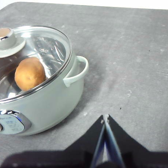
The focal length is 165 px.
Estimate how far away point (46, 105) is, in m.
0.311
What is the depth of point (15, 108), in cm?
28.3
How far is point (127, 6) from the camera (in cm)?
74.3
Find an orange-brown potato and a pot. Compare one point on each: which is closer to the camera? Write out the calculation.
Orange-brown potato: pixel (29, 73), depth ≈ 35.9 cm
Pot: pixel (40, 99), depth ≈ 29.6 cm
Comparison: 29.6 < 35.9
Answer: pot
